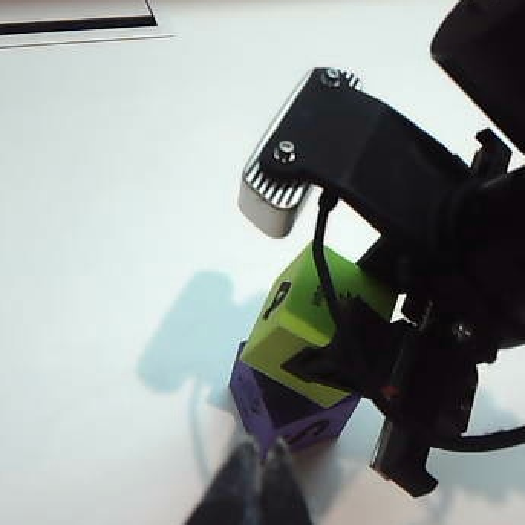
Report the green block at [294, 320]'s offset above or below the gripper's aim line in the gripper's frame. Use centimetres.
down by 12.2
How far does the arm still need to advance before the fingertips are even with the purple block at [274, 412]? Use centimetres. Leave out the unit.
18.9
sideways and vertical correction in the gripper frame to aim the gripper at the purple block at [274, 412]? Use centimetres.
left by 2.0 and down by 18.9
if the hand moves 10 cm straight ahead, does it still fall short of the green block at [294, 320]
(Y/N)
Y.
